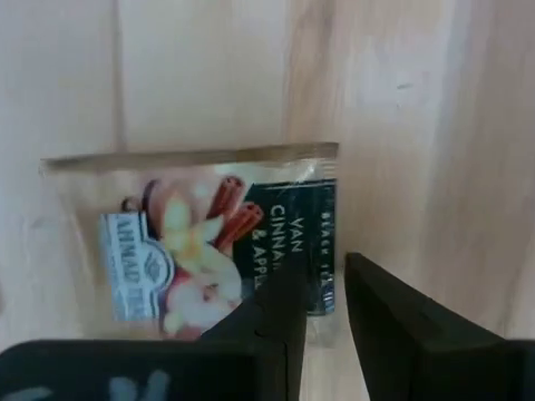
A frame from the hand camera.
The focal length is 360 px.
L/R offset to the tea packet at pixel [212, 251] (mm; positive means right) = -33
